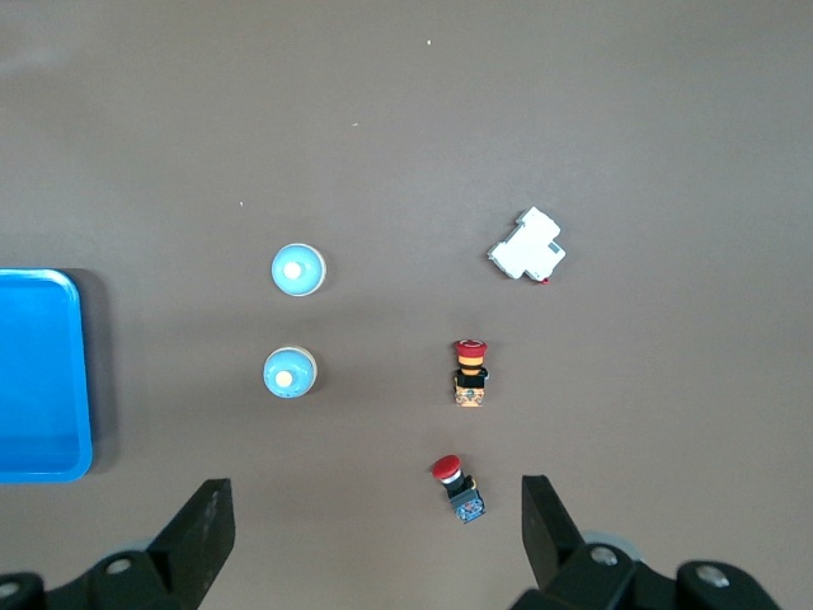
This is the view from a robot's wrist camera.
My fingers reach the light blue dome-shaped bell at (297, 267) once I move 11 cm left, 6 cm up and 41 cm forward.
